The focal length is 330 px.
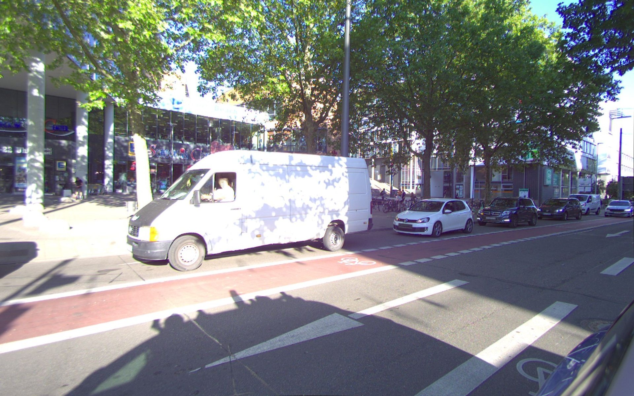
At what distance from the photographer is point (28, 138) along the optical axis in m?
19.7

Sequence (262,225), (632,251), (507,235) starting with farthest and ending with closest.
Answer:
(507,235) → (632,251) → (262,225)

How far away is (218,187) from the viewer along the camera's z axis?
7761mm

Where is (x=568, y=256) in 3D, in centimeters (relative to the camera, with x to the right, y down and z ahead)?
(644, 153, 827)

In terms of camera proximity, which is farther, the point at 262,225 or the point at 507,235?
the point at 507,235

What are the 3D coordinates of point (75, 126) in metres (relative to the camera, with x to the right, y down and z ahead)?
(-19.39, -5.29, 26.72)

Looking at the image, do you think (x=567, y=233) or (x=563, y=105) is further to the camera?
(x=563, y=105)

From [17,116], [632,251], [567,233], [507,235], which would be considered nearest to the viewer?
[632,251]

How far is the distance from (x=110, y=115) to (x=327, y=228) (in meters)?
34.3

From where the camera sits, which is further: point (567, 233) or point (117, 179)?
point (117, 179)

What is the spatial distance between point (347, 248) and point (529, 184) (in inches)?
2188

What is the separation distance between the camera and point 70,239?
29.4 feet

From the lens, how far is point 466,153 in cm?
3573

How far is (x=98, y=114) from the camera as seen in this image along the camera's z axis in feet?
125

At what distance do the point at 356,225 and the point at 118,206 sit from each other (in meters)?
18.8

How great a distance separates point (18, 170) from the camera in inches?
1091

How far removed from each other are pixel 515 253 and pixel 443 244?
1.95 metres

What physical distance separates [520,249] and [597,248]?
91.8 inches

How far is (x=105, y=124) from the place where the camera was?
111ft

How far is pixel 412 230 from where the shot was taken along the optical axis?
40.5ft

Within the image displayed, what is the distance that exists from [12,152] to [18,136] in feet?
14.2

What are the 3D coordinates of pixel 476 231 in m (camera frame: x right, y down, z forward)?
(6.91, 1.52, 13.78)

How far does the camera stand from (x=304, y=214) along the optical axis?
827cm
